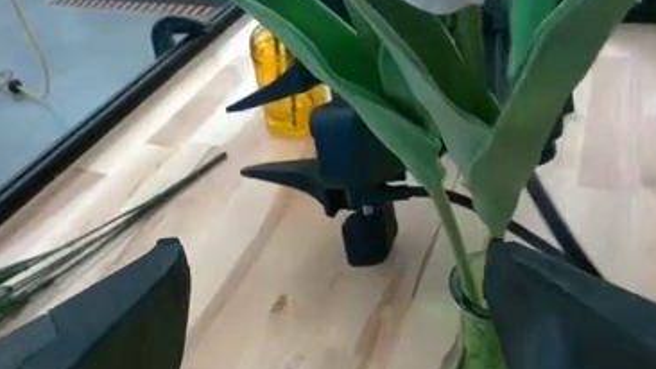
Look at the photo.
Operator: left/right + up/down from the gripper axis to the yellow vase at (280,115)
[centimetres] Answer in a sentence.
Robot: To center the yellow vase at (280,115) on the tool axis, the gripper moves 1.9 centimeters to the left and 9.0 centimeters down.
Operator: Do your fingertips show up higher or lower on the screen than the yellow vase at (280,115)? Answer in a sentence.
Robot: In the picture, the fingertips appear lower than the yellow vase at (280,115).
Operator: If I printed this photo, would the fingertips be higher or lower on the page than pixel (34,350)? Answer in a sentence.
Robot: In the photo, the fingertips appear higher than pixel (34,350).
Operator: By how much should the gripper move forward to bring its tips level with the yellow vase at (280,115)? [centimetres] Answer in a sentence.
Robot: The gripper's remaining advance to be level with the yellow vase at (280,115) is 43.6 centimeters.
